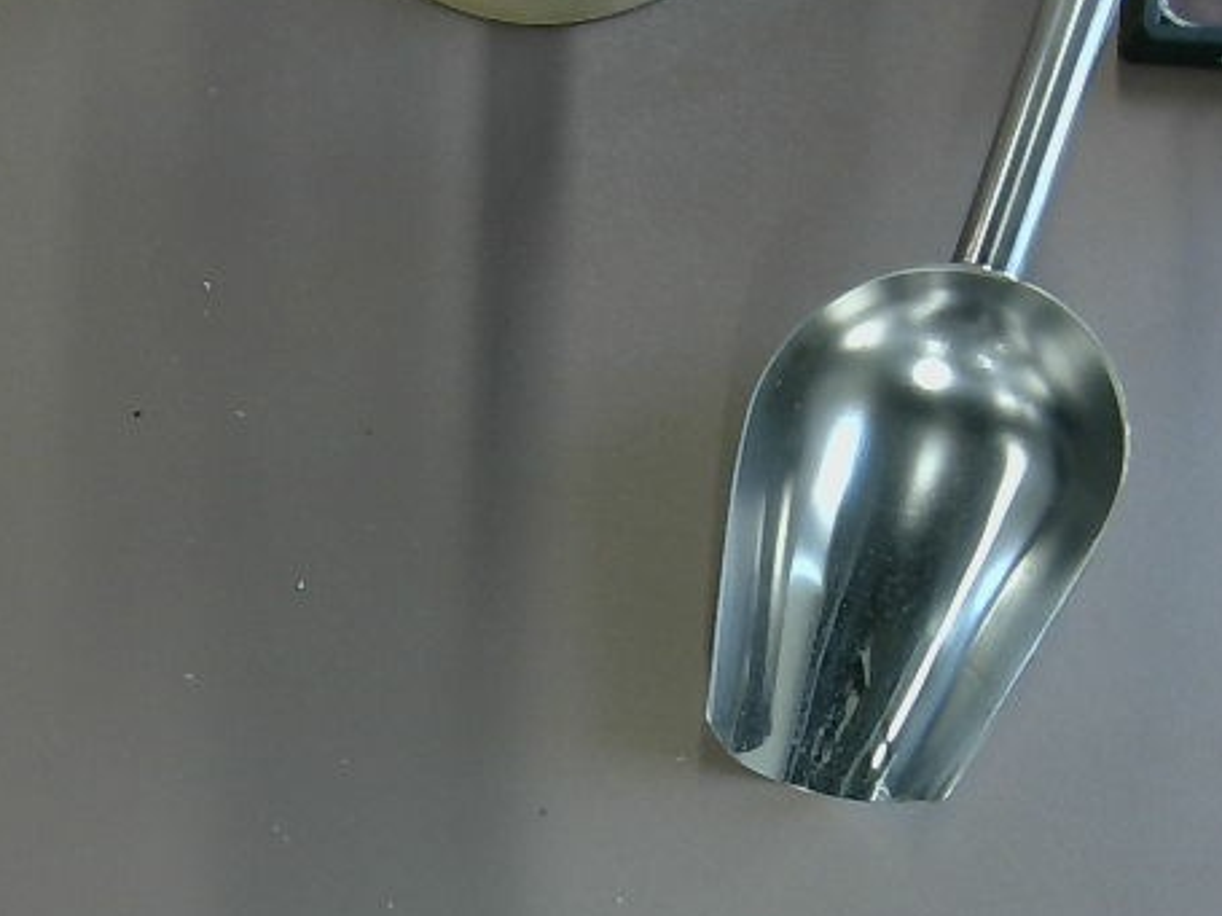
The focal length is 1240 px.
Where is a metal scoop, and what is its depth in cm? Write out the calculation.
Location: (919, 568)
Edges: (816, 309), (1125, 453)
Size in the image = √((1125 − 816)² + (453 − 309)²) = 341 px
Actual size ≈ 8.6 cm
Depth = focal length × actual size ÷ size in the image = 1240 × 8.6 ÷ 341 = 31.3 cm
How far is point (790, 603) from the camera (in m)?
0.334
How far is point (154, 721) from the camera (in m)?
0.367
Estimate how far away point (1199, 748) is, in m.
0.353
